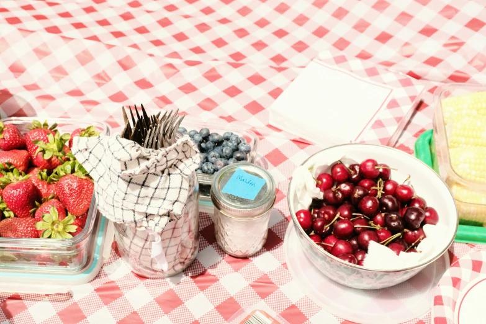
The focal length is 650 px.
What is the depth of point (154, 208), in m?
0.70
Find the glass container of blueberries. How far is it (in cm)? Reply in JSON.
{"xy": [218, 150], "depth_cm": 89.1}
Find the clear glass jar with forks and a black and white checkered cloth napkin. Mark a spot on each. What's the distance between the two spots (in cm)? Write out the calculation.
Clear glass jar with forks: at (175, 229), depth ≈ 75.7 cm
Black and white checkered cloth napkin: at (138, 179), depth ≈ 69.5 cm
Offset in the image plane ≈ 6.9 cm
Depth offset = 75.7 − 69.5 = 6.2 cm
Total distance = √(offset in the image plane² + depth offset²) = √(6.9² + 6.2²) = 9.3 cm
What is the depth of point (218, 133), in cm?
94.0
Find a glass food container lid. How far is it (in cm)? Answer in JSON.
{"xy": [243, 190], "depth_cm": 77.4}
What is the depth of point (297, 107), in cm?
105.1
